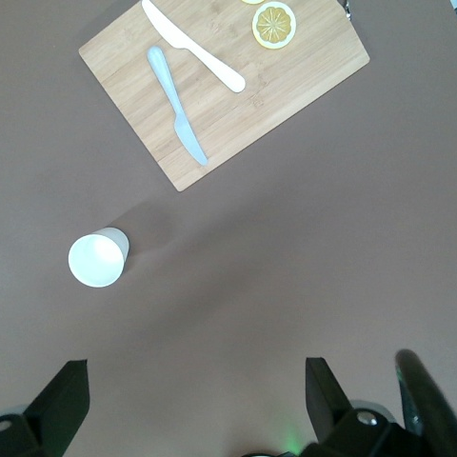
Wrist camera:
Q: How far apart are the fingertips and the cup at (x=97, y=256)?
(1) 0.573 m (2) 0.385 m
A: 2
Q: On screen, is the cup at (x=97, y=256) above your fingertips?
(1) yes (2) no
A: 1
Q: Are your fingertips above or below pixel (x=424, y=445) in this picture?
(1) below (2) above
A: 2
